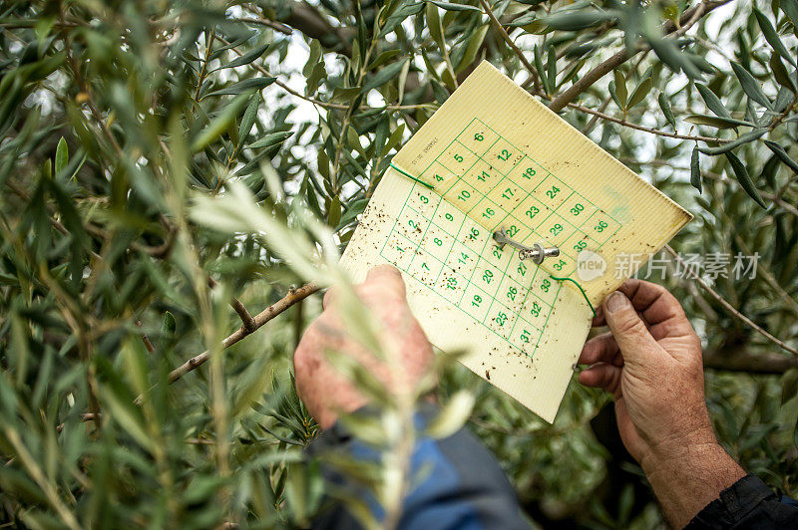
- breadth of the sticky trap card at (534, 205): 21.6 centimetres
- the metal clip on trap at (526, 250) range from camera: 48.7 centimetres
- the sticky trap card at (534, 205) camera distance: 47.4 centimetres
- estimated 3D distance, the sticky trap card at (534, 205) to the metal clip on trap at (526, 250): 3.4 centimetres
